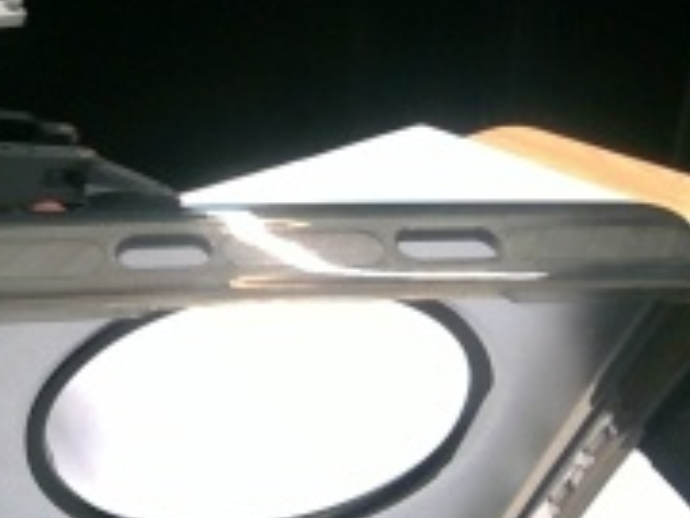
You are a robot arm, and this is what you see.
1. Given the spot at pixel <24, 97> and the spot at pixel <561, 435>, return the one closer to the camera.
The spot at pixel <561, 435>.
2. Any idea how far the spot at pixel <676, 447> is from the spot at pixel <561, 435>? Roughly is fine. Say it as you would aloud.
Sixteen millimetres.
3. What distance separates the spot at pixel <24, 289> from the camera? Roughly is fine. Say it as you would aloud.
Sixty-two millimetres.
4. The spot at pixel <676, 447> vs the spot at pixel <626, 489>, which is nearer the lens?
The spot at pixel <676, 447>.
